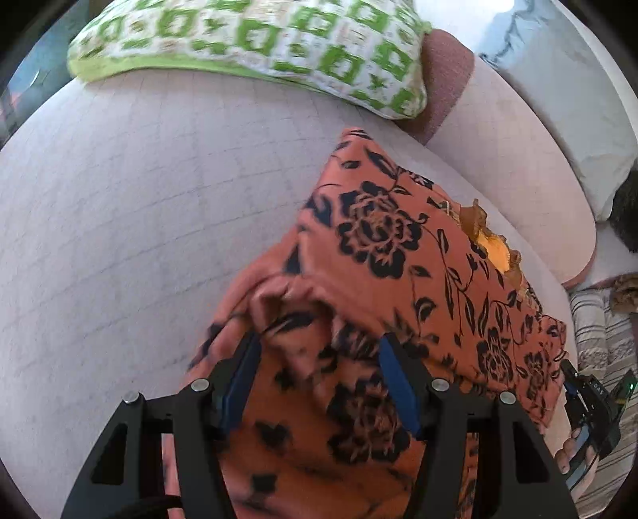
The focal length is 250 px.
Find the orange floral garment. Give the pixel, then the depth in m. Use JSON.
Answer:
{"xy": [399, 248], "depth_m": 0.157}

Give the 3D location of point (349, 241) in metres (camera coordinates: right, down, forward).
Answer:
(0.018, -0.019, 0.144)

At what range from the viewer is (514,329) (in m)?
0.203

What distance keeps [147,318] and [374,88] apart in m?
0.296

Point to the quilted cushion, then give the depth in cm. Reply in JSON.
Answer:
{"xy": [139, 199], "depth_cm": 13.1}

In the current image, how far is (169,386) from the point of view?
0.102 m

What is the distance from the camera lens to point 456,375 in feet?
0.485

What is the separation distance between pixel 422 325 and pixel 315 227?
0.091 m

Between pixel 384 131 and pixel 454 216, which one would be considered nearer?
pixel 454 216

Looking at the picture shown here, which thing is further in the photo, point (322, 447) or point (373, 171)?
point (373, 171)

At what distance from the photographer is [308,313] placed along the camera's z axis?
12.1 cm

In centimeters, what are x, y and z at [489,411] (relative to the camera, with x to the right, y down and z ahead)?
(6.0, 4.8, 6.0)

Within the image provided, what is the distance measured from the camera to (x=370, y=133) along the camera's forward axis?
0.263 meters

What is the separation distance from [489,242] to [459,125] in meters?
0.214

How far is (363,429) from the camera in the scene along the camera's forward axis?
113mm

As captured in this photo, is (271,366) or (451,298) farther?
(451,298)

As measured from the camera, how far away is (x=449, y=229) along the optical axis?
0.644ft

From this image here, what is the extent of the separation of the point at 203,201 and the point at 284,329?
4.05 inches

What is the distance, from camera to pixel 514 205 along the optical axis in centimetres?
36.1
